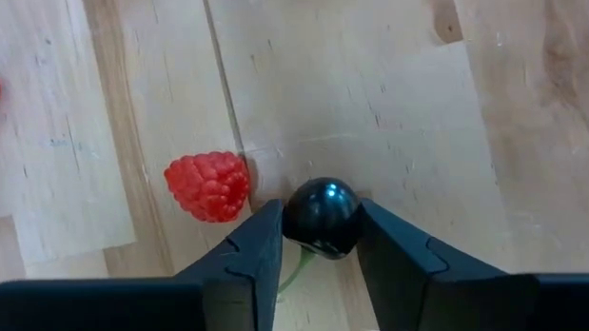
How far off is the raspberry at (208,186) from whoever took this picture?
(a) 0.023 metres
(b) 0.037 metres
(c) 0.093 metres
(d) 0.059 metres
c
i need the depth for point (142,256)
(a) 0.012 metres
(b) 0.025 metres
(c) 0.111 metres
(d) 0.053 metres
c
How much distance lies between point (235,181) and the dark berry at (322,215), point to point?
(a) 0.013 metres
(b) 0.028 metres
b
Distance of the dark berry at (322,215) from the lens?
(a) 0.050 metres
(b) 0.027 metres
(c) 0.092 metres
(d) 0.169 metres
c
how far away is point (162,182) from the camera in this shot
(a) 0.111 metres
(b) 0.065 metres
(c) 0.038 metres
a
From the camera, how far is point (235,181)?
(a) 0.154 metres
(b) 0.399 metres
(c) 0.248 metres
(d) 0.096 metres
d
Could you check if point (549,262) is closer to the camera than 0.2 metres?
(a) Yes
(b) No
a
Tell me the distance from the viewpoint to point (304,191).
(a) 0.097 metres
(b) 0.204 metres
a
